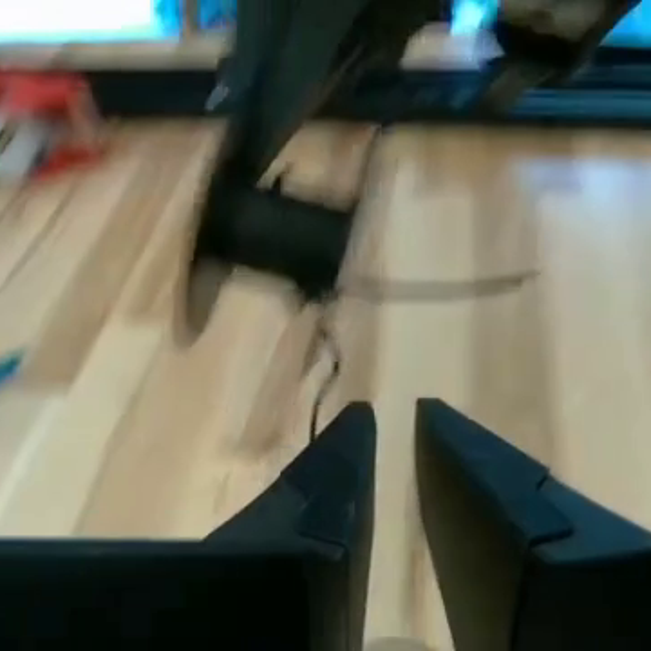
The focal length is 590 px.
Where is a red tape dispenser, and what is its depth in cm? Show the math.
Position in the image: (8, 120)
Endpoints: (7, 71), (13, 181)
Size in pixels = √((13 - 7)² + (181 - 71)²) = 110 px
Actual size ≈ 9.0 cm
Depth = focal length × actual size / size in pixels = 590 × 9.0 / 110 = 48.3 cm
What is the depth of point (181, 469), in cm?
29.4
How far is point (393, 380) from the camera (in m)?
0.32
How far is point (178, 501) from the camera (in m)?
0.28
